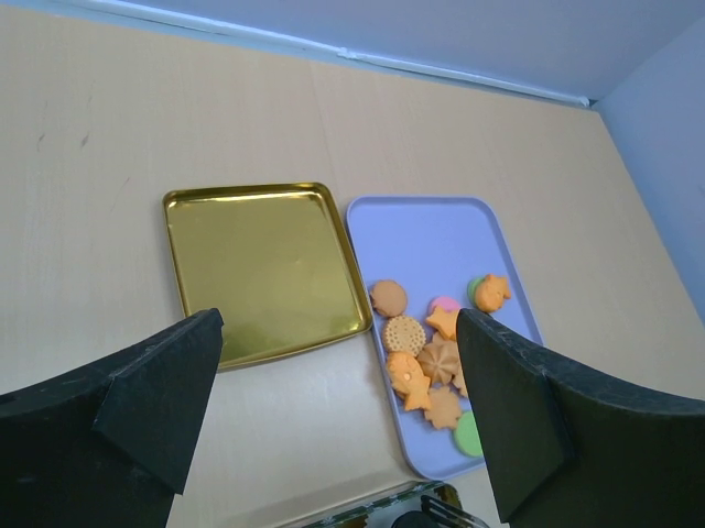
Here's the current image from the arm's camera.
Please work out how wide the gold tray seen at (262, 253) is. No need to be exact. Spell it out.
Answer:
Seventeen centimetres.
What's the camera's distance to the lilac tray seen at (426, 242)? No need to be exact. Spell it out.
Answer:
Fifty-two centimetres.
